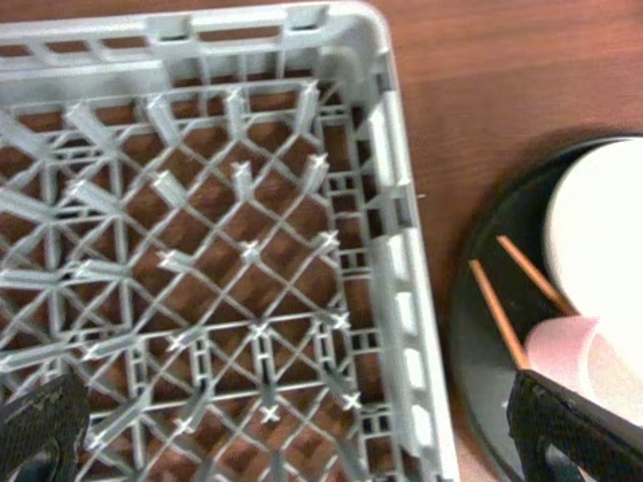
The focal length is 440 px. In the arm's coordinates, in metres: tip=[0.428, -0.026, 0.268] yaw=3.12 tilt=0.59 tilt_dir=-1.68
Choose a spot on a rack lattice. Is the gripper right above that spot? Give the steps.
Rack lattice: pixel (139, 201)
Going straight down, the gripper lands at: (281, 326)
Error right in the image ~ -0.119 m
Error up in the image ~ 0.102 m
Image right, in the arm's axes = (cos(yaw), sin(yaw)) = (cos(3.12), sin(3.12)) = (-1.000, 0.022)
Image up, in the arm's axes = (-sin(yaw), cos(yaw)) = (-0.022, -1.000)
Move = error right * image right + error up * image up = -0.119 * (-1.000, 0.022) + 0.102 * (-0.022, -1.000) = (0.117, -0.105) m
New position = tip + move = (0.428, -0.026) + (0.117, -0.105) = (0.545, -0.131) m
Length of the move = sqrt(0.117**2 + (-0.105)**2) = 0.157 m
Lined up (within 0.02 m)? 0.157 >= 0.02, so no
